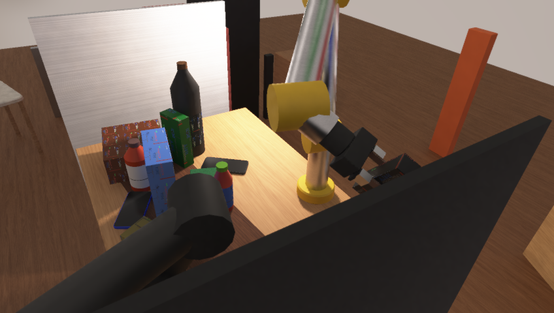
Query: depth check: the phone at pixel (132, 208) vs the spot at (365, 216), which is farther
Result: the phone at pixel (132, 208)
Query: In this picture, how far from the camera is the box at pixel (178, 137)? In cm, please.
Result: about 108.3 cm
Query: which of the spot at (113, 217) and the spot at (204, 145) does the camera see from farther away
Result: the spot at (204, 145)
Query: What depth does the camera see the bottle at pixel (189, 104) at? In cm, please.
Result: about 108.7 cm
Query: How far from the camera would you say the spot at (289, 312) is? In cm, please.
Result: about 41.1 cm
